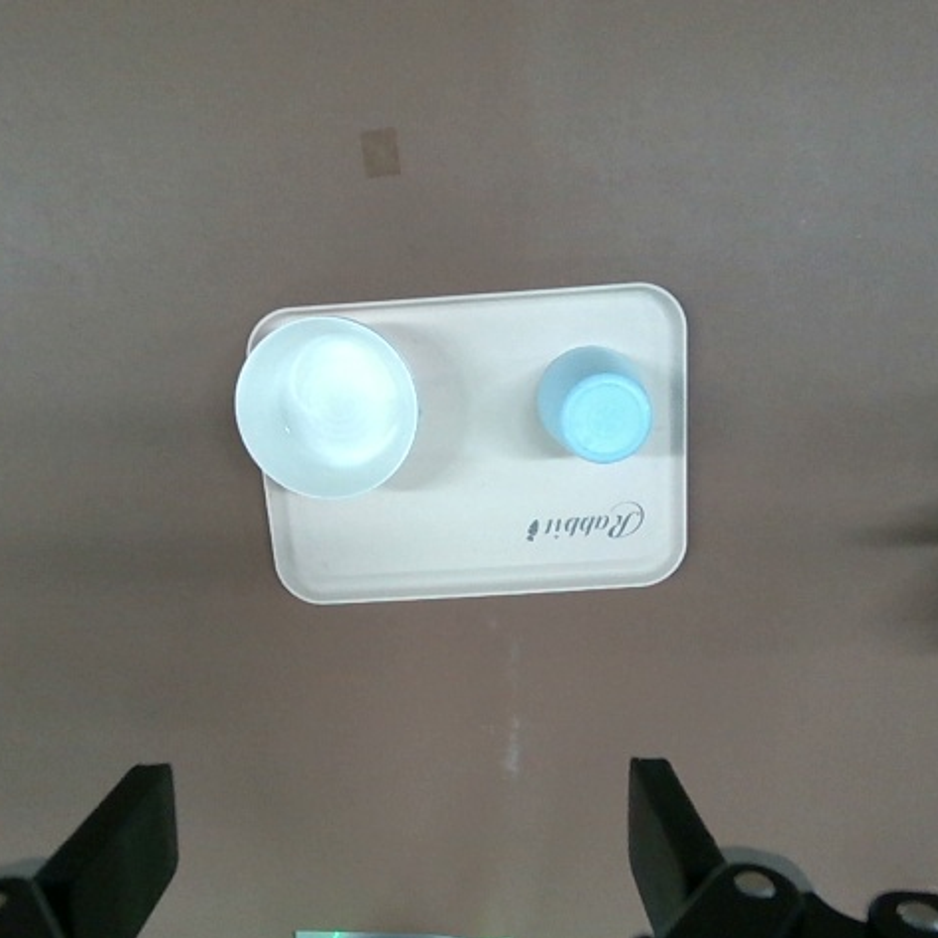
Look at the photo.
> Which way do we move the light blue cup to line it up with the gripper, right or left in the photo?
Left
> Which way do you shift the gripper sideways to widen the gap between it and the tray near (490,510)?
Left
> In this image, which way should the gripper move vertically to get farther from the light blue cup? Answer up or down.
Down
